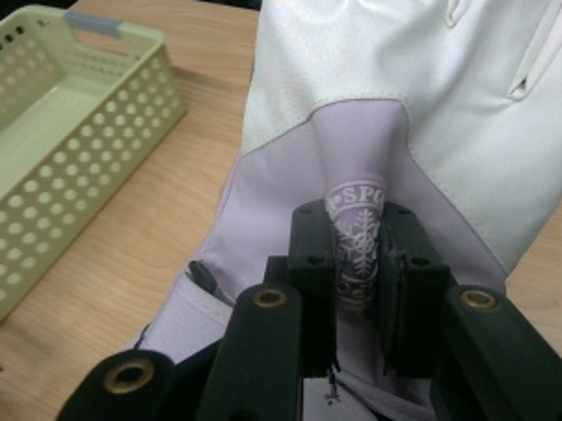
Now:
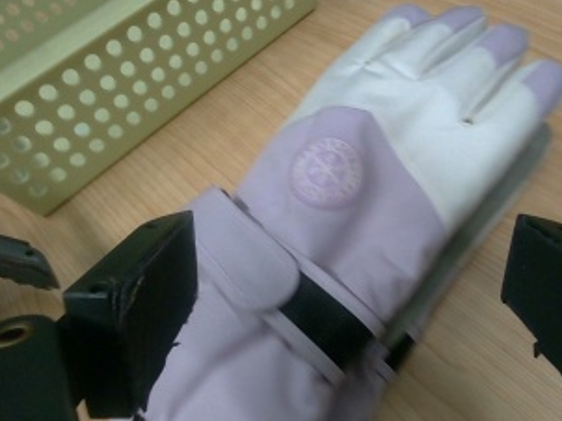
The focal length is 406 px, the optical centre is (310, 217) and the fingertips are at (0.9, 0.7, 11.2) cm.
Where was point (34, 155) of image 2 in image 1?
out of view
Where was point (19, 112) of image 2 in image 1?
out of view
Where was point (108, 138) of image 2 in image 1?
[37, 254]
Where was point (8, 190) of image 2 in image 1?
out of view
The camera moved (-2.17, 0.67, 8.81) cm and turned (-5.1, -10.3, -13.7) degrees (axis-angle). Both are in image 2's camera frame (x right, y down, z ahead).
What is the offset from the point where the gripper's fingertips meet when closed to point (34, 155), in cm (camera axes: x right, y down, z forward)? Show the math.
Same point in image 1: out of view, so can't triangulate
Estimated depth ≈ 23.5 cm
Right of the camera = (x − centre x) × depth ÷ focal length = (34 − 310) × 23.5 ÷ 406 = -16.0 cm
Down from the camera = (y − centre y) × depth ÷ focal length = (155 − 217) × 23.5 ÷ 406 = -3.6 cm
From the fingertips = (right, down, depth) − fingertips = (-16.0, -3.6, 23.5) − (0.9, 0.7, 11.2) = (-16.9, -4.3, 12.3) cm
If I closed now, would that point be between the fingertips? no
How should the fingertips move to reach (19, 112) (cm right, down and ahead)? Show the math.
Same point in image 1: out of view, so can't triangulate
Estimated depth ≈ 21.6 cm
Right of the camera = (x − centre x) × depth ÷ focal length = (19 − 310) × 21.6 ÷ 406 = -15.5 cm
Down from the camera = (y − centre y) × depth ÷ focal length = (112 − 217) × 21.6 ÷ 406 = -5.6 cm
From the fingertips = (right, down, depth) − fingertips = (-15.5, -5.6, 21.6) − (0.9, 0.7, 11.2) = (-16.4, -6.3, 10.4) cm
If I closed now, would that point be between the fingertips? no
